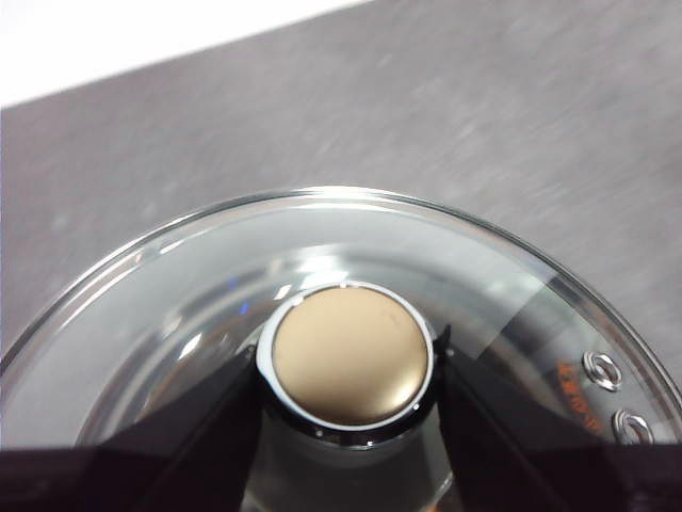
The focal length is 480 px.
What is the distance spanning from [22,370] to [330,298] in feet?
0.348

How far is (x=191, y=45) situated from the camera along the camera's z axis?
584mm

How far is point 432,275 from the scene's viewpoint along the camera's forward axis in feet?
0.581

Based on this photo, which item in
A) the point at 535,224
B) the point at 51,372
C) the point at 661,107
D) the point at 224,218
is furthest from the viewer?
the point at 661,107

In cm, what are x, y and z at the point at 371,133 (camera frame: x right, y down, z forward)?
(2.4, -13.3, 52.5)

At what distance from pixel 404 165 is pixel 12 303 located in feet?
1.255

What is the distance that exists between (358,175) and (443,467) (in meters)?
0.393

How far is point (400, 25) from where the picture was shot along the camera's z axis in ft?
2.088

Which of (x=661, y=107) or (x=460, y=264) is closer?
(x=460, y=264)

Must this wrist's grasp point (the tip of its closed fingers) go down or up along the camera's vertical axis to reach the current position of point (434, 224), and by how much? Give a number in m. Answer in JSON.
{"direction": "up", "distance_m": 0.039}

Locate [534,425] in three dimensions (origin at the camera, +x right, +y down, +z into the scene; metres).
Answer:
(0.032, 0.029, 0.084)

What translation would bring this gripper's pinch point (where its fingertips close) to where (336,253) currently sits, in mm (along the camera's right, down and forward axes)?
(-5, -28, 49)

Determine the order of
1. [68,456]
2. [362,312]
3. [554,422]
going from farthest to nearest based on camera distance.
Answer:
[362,312]
[554,422]
[68,456]

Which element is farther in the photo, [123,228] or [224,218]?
[123,228]

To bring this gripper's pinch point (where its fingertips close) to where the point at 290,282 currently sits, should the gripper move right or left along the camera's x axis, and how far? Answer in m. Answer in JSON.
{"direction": "left", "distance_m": 0.021}

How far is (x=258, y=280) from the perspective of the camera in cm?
17.6

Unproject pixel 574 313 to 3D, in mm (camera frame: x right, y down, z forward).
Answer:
(75, 19, 163)

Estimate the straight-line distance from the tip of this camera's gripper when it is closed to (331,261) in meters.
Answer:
0.054

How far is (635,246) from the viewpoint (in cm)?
43.9

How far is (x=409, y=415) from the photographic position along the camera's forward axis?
100 mm

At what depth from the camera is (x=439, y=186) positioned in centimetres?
48.1

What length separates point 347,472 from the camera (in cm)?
11.4

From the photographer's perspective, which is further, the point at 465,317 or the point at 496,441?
the point at 465,317

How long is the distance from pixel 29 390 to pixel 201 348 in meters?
0.052

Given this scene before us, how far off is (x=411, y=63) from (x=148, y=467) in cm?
59.6

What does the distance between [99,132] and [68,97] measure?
0.080 m

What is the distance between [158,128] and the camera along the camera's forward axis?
540 mm
